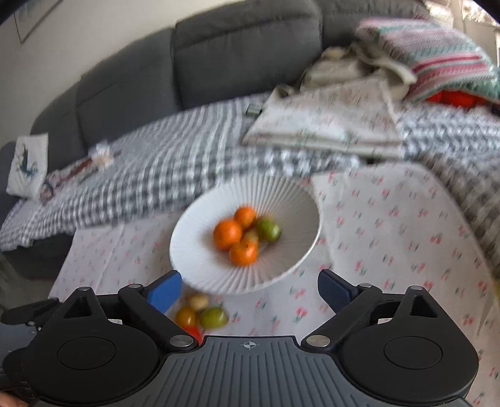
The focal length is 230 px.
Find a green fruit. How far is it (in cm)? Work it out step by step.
Pixel: (268, 230)
Edge pixels: (256, 221), (278, 239)
Apparent size = √((278 - 256)² + (239 - 221)²) = 28 px
Physical size ≈ 3.8 cm
Depth = focal length · physical size / apparent size = 230 · 3.8 / 28 = 31.2 cm
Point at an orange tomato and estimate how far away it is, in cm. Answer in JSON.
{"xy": [185, 316], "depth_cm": 25.7}
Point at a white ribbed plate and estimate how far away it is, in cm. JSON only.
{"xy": [200, 250], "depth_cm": 33.2}
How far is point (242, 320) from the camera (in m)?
0.259
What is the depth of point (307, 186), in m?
0.367
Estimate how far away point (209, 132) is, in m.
0.551
